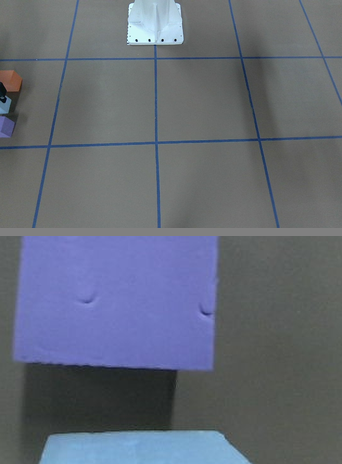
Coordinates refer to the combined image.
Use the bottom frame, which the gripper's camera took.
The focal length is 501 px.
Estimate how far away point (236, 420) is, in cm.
21.1
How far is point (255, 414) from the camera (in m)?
0.212
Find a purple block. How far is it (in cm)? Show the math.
Location: (120, 268)
Edges: (19, 264), (216, 275)
Apparent size = √((216 - 19)² + (275 - 264)²) = 197 px
Physical size ≈ 6.0 cm
Depth = focal length · physical size / apparent size = 501 · 6.0 / 197 = 15.3 cm
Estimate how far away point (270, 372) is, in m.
0.213
